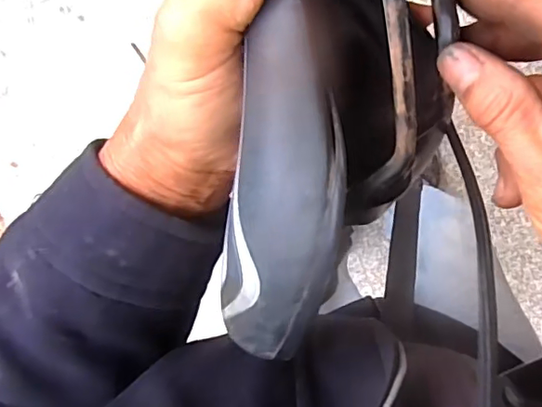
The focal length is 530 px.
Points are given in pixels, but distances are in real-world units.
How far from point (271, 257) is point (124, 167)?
73mm

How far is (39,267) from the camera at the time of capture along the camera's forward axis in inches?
8.77

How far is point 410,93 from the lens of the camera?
16.3cm

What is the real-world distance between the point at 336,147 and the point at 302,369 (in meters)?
0.105

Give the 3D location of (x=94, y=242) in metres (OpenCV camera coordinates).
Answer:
(-0.066, 0.013, 0.213)

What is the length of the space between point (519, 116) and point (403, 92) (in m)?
0.045

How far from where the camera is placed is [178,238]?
0.226 m

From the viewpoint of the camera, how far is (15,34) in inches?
48.23

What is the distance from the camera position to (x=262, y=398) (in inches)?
8.07

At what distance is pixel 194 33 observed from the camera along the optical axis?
0.162 m

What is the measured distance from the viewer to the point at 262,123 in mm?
171

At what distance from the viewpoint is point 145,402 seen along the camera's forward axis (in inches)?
8.49

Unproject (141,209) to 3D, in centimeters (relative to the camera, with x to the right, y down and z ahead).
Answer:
(-4.8, 0.1, 21.2)

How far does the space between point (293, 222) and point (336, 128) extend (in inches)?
1.24

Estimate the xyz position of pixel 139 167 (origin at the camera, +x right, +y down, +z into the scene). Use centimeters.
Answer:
(-4.8, -1.5, 20.7)

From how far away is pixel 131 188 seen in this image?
21.0 centimetres

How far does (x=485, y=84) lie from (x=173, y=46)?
0.107 m
